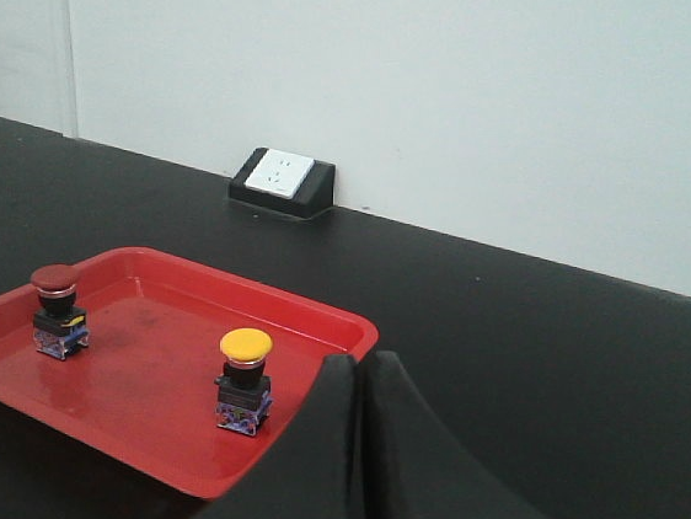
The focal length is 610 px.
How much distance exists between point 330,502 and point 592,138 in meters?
0.821

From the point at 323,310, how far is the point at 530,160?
406 millimetres

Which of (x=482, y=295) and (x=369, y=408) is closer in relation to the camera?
(x=369, y=408)

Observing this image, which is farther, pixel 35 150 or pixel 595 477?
pixel 35 150

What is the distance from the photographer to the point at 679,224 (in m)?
0.788

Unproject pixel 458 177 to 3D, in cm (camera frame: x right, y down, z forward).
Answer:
(16.7, -12.2, 90.0)

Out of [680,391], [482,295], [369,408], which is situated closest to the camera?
[369,408]

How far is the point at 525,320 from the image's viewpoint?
70.8 cm

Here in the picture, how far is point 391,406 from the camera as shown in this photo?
0.094m

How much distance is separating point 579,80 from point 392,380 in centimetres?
78.2

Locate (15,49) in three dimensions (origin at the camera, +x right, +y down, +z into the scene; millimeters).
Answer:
(-652, -415, 1219)

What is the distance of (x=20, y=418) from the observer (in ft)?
1.580

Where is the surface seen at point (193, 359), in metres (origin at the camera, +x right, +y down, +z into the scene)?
(-0.140, 0.092, 0.569)

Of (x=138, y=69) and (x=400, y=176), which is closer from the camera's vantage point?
(x=400, y=176)

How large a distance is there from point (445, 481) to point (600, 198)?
2.705 ft

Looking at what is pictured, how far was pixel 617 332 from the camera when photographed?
0.702 metres

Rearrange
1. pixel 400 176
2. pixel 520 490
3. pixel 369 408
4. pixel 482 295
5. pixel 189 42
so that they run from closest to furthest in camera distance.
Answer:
pixel 369 408, pixel 520 490, pixel 482 295, pixel 400 176, pixel 189 42

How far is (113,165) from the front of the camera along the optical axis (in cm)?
108.6

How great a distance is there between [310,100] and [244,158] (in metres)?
0.173

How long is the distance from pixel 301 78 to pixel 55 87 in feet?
1.825

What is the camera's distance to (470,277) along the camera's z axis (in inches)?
31.54

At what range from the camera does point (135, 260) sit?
69.9 centimetres

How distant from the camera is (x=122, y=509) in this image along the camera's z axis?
413 millimetres
